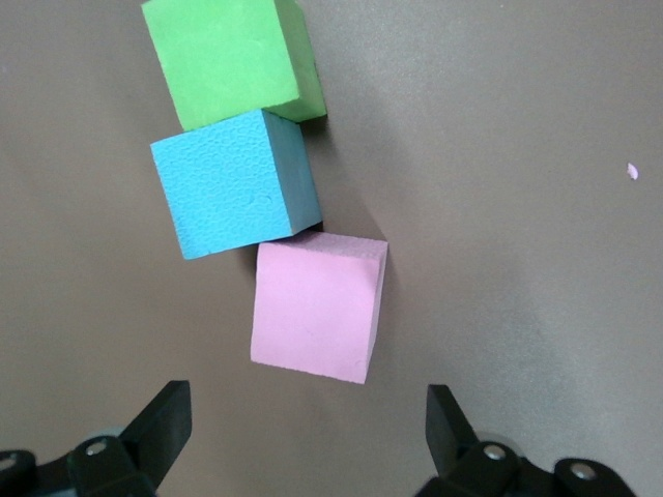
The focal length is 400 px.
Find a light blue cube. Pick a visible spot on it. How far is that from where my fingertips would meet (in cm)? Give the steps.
Where the fingertips would meet: at (309, 404), depth ≈ 16.4 cm
Light blue cube: at (230, 182), depth ≈ 18.8 cm
Forward = object depth - fingertip depth = 18.8 - 16.4 = 2.4 cm
Right of the fingertips ≈ -3.9 cm
Down from the fingertips ≈ -9.5 cm
Straight-line distance = √(forward² + right² + down²) = √(2.4² + (-3.9)² + (-9.5)²) = 10.5 cm
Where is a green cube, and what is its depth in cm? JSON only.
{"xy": [230, 58], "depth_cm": 17.8}
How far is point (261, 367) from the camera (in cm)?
27.4
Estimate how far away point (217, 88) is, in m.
0.182
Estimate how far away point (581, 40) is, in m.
0.203
